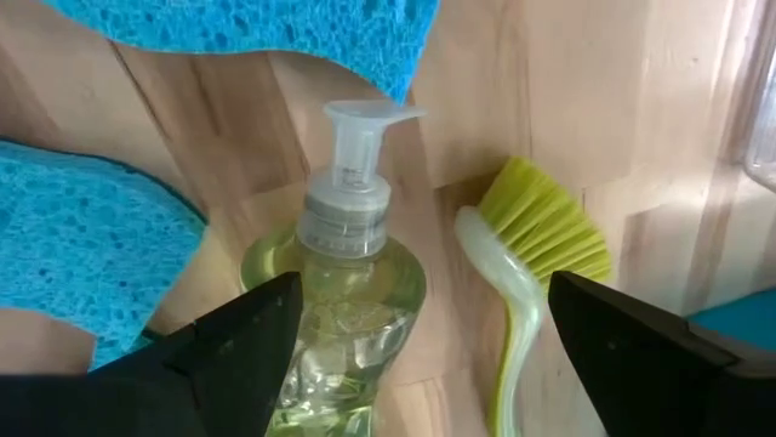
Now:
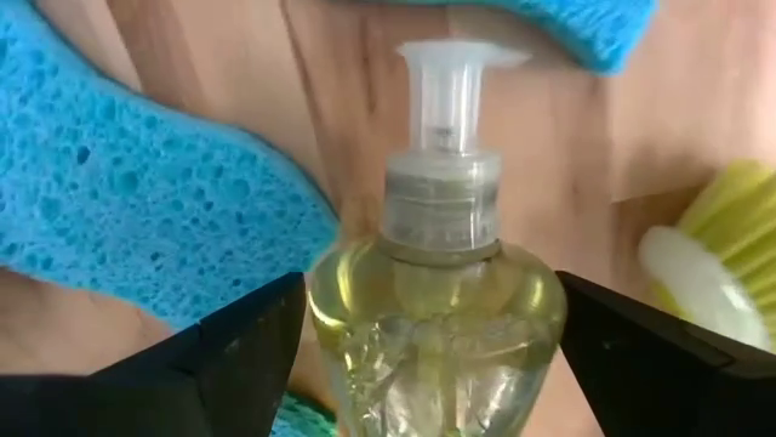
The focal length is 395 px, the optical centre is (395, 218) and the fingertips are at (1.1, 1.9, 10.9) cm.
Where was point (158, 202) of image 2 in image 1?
[33, 230]
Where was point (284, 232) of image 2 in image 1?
[154, 243]
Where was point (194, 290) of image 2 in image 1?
[86, 294]
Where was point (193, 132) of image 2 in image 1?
[52, 173]
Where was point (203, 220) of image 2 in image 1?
[80, 240]
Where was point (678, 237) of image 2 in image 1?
[475, 216]
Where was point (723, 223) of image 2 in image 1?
[500, 205]
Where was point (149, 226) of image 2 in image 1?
[31, 249]
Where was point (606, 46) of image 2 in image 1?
[387, 87]
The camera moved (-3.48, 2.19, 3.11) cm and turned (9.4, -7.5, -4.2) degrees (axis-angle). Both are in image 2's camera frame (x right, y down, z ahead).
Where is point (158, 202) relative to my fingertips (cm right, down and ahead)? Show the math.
Match in image 1: (33, 230)
Lens distortion: small
Corrected for the turn = (33, 230) rotated by (-9.4, 7.5, 4.2) degrees = (113, 269)
Disparity in y = 269 − 202 = 67 px
Pixels from centre = 269 − 218 = 51 px
Depth = (focal length × move down − pixels from centre × move ahead) ÷ disparity = (395 × 2.19 − 51 × 3.11) ÷ 67 = (865.05 − 158.61) ÷ 67 = 706.44 ÷ 67 = 10.5 cm
Right of the camera = (x − centre x) × depth ÷ focal length = (158 − 395) × 10.5 ÷ 395 = -6.3 cm
Down from the camera = (y − centre y) × depth ÷ focal length = (202 − 218) × 10.5 ÷ 395 = -0.4 cm
From the fingertips = (right, down, depth) − fingertips = (-6.3, -0.4, 10.5) − (1.1, 1.9, 10.9) = (-7.4, -2.3, -0.4) cm
If I closed now, would that point be between the fingertips? no
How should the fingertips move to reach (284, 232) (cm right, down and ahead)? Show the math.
Match in image 1: (154, 243)
Lens distortion: small
Corrected for the turn = (154, 243) rotated by (-9.4, 7.5, 4.2) degrees = (213, 290)
Disparity in x = 213 − 284 = -71 px
Pixels from centre = 213 − 395 = -182 px
Depth = (focal length × move right − pixels from centre × move ahead) ÷ disparity = (395 × (-3.48) − (-182) × 3.11) ÷ (-71) = (-1374.6 − (-566.02)) ÷ (-71) = -808.58 ÷ (-71) = 11.4 cm
Right of the camera = (x − centre x) × depth ÷ focal length = (284 − 395) × 11.4 ÷ 395 = -3.2 cm
Down from the camera = (y − centre y) × depth ÷ focal length = (232 − 218) × 11.4 ÷ 395 = 0.4 cm
From the fingertips = (right, down, depth) − fingertips = (-3.2, 0.4, 11.4) − (1.1, 1.9, 10.9) = (-4.3, -1.5, 0.5) cm
If I closed now, would that point be between the fingertips? maybe
